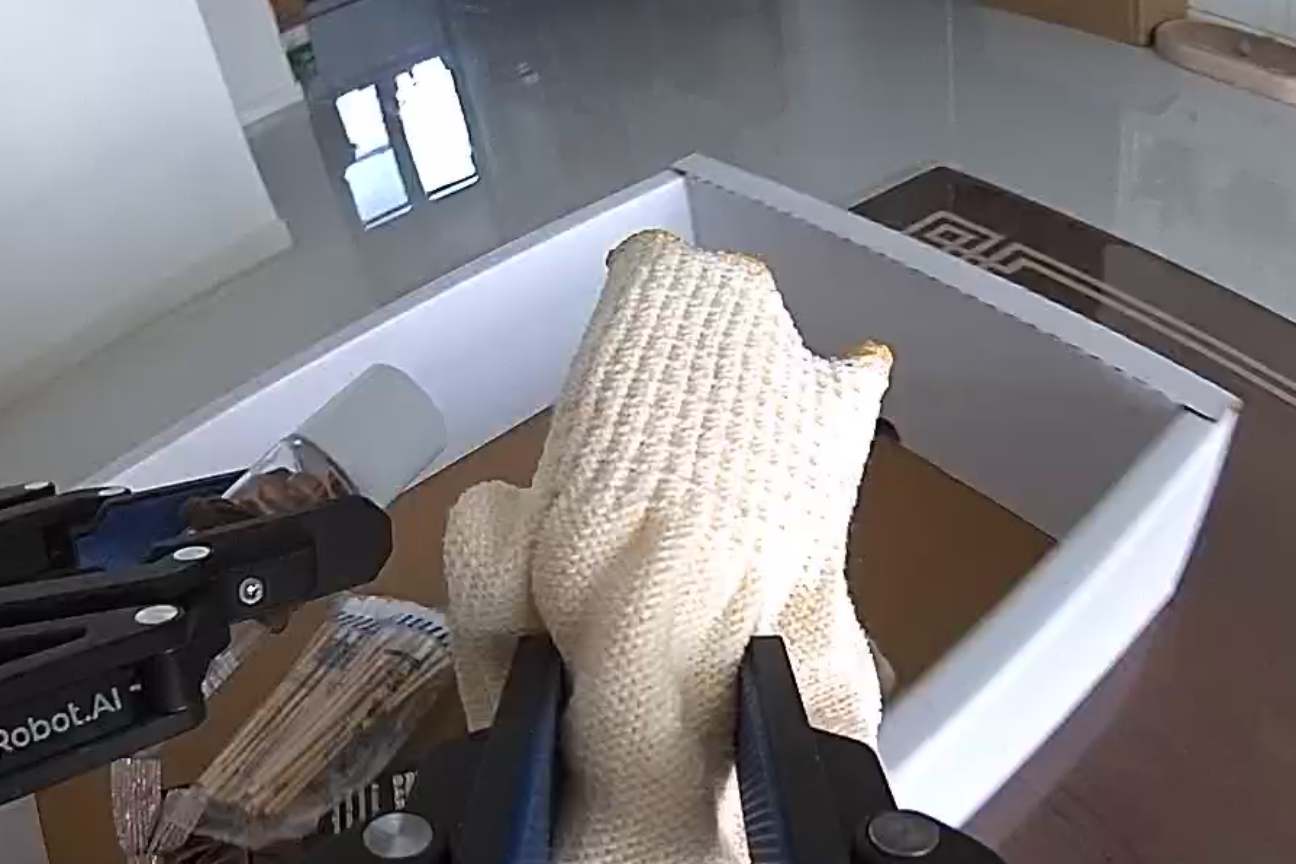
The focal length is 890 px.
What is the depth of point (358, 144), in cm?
257.2
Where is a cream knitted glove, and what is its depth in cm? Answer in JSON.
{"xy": [702, 487], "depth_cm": 11.8}
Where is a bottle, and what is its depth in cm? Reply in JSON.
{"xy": [368, 437], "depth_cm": 19.5}
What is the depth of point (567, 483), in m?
0.121
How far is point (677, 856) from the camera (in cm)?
10.7
